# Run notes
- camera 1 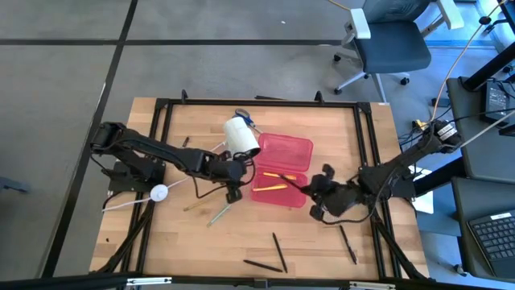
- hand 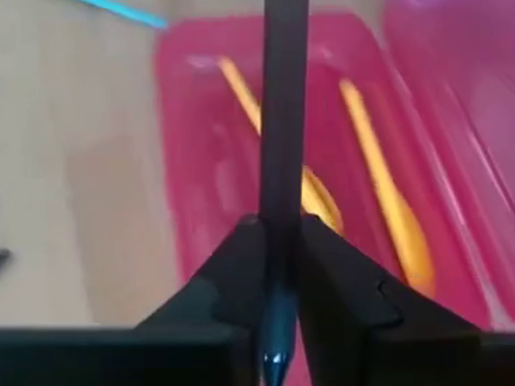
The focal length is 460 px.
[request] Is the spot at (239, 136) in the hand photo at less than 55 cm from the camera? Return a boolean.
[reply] true
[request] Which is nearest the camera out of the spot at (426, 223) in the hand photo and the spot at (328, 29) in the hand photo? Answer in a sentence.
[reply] That would be the spot at (426, 223) in the hand photo.
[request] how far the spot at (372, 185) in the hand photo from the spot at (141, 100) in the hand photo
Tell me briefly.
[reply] About 16.9 cm.
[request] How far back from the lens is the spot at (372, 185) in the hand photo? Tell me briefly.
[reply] Roughly 29.0 cm.
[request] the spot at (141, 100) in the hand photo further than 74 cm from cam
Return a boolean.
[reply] false
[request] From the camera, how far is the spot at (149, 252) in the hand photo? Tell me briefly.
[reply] Roughly 26.9 cm.
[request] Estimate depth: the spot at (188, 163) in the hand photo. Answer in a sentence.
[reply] The camera is 29.4 cm from the spot at (188, 163) in the hand photo.
